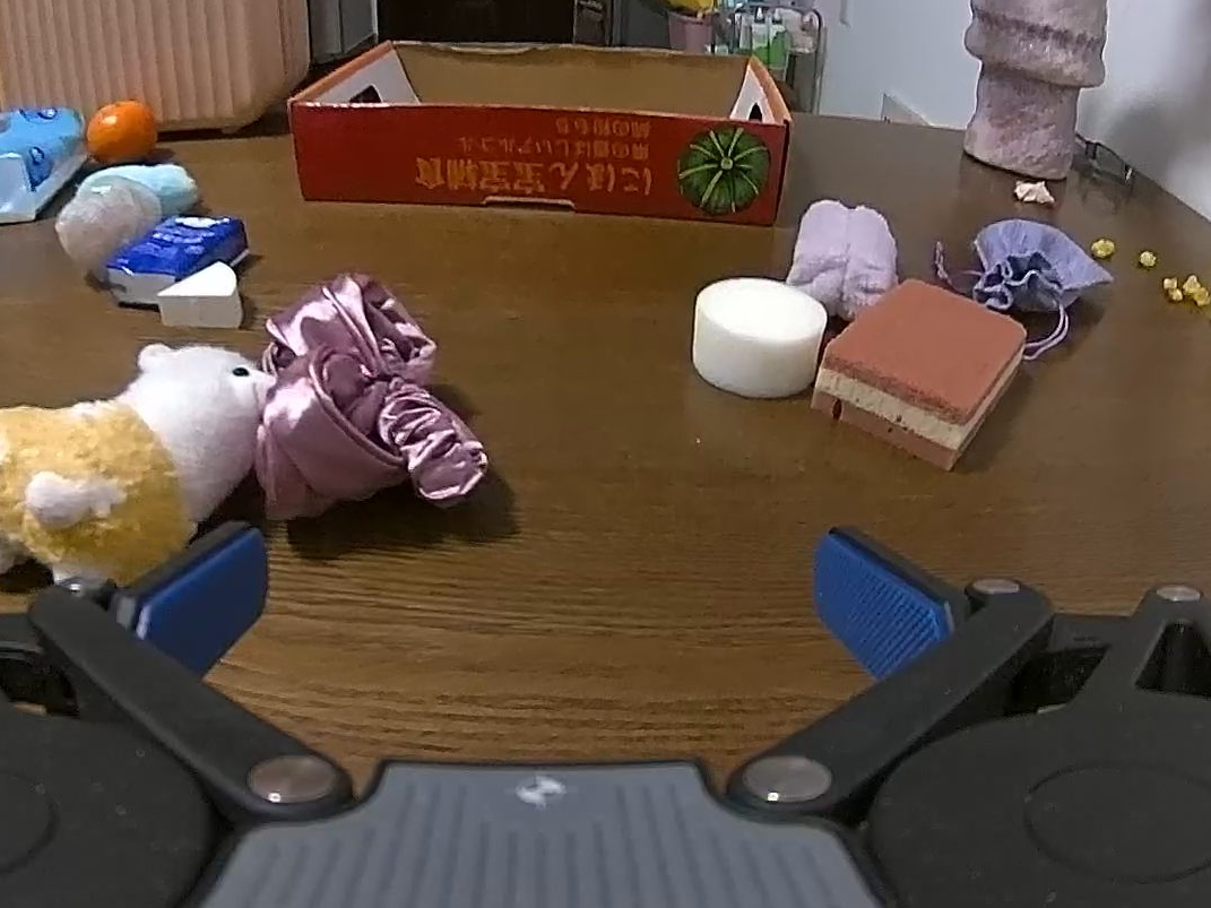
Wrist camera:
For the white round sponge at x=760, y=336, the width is 2 inches.
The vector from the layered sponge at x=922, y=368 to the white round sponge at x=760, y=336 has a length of 3 inches.
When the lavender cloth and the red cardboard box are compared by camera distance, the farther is the red cardboard box.
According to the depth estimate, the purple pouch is 15 inches from the camera.
